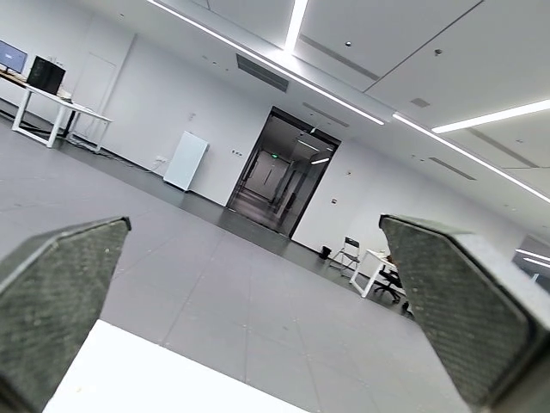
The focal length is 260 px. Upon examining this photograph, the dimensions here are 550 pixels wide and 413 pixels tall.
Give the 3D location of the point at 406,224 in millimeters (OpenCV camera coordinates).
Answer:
(44, 3, 83)

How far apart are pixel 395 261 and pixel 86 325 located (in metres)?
0.10

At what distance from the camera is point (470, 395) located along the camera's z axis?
60mm

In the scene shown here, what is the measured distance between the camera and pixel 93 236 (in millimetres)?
78

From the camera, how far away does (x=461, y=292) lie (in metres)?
0.06

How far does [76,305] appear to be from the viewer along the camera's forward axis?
7.2 centimetres

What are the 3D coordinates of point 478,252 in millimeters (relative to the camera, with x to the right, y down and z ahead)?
(50, 9, 62)

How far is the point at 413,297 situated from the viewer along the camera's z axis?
8.0cm

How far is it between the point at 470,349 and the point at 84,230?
0.10 metres

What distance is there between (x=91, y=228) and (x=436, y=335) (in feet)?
0.34

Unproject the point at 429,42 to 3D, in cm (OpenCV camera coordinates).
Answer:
(136.5, -144.5, 219.8)

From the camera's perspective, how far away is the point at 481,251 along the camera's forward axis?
63 mm

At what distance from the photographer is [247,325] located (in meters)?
1.72

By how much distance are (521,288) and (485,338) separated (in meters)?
0.01

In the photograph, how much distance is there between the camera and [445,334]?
6.8 centimetres

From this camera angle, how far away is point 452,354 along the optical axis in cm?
6.6
